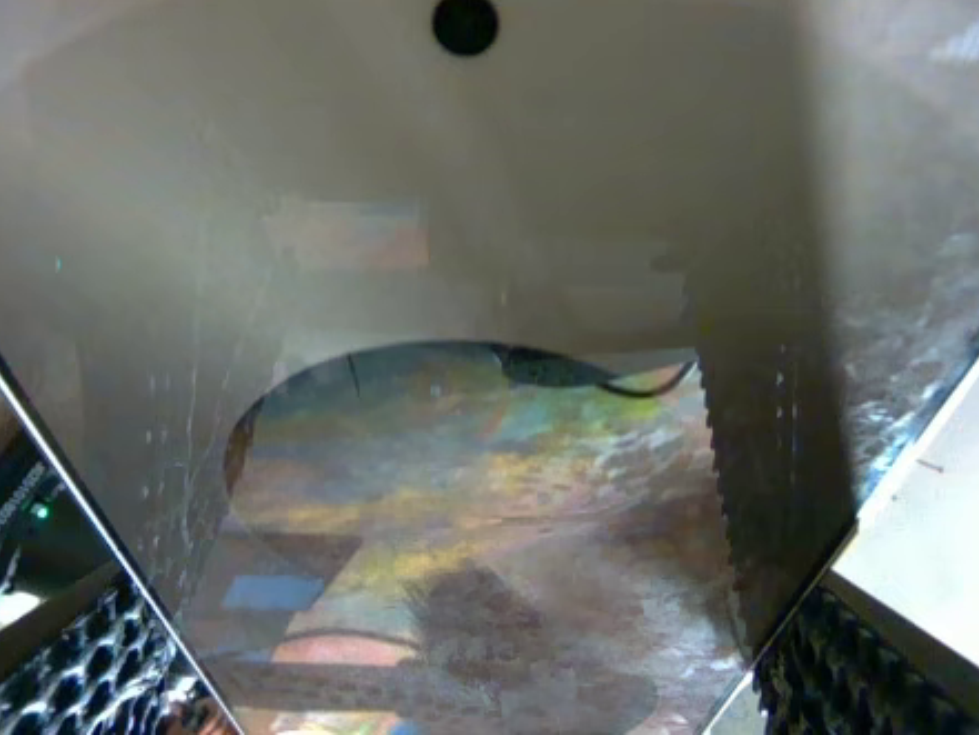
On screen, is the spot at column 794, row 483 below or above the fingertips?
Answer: Above
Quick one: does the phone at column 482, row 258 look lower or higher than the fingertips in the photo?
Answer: Higher
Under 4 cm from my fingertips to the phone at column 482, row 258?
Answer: No
